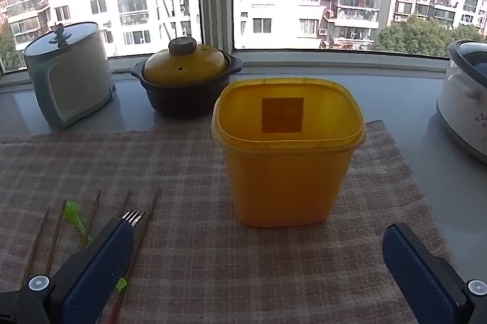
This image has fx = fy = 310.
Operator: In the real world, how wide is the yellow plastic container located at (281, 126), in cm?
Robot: Around 11.8 centimetres across.
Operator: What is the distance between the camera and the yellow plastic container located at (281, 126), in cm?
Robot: Depth: 37.7 centimetres.
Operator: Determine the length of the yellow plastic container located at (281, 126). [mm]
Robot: 169 millimetres, roughly.
